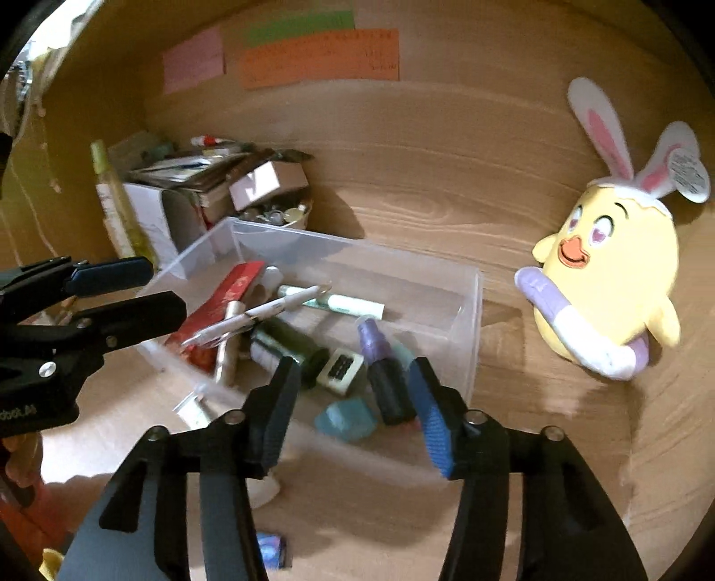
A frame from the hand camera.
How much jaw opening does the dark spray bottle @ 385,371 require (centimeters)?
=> 2.5 cm
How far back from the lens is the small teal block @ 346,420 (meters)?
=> 0.156 m, roughly.
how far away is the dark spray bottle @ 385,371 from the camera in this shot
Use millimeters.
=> Around 186 mm.
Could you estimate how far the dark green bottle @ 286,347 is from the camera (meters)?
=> About 0.193 m.
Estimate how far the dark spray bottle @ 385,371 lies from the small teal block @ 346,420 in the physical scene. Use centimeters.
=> Just about 4.6 cm.
